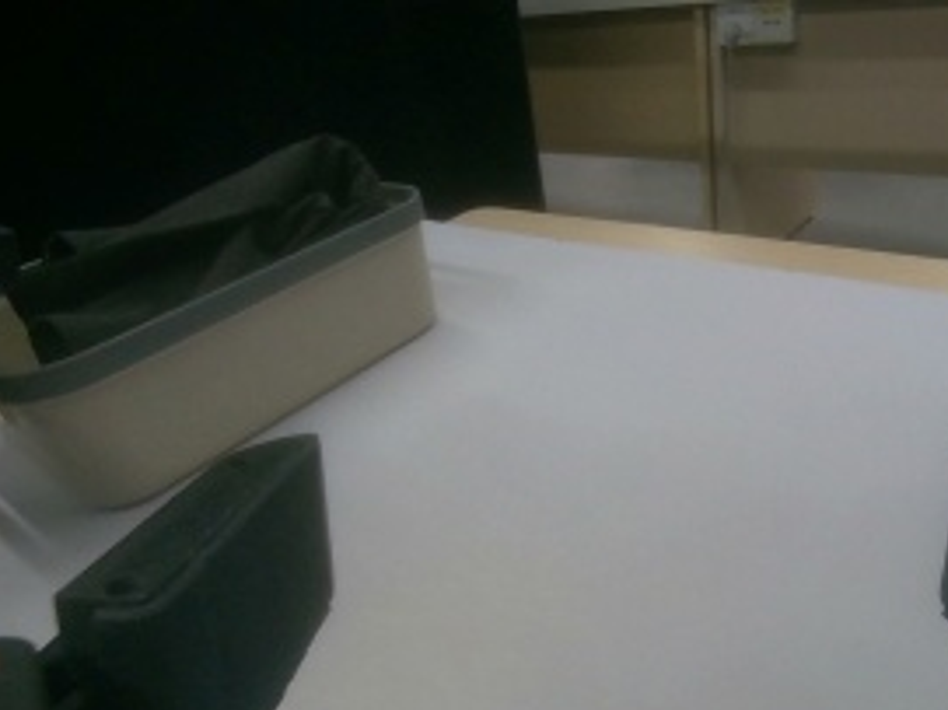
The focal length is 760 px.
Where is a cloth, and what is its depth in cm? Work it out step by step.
Pixel: (117, 274)
Opposite edges: (23, 314), (363, 157)
Size in the image = √((363 - 23)² + (314 - 157)²) = 374 px
Actual size ≈ 20.2 cm
Depth = focal length · actual size / size in the image = 760 · 20.2 / 374 = 41.0 cm
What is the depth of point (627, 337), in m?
0.47
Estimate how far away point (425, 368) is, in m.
0.48
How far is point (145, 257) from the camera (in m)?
0.41
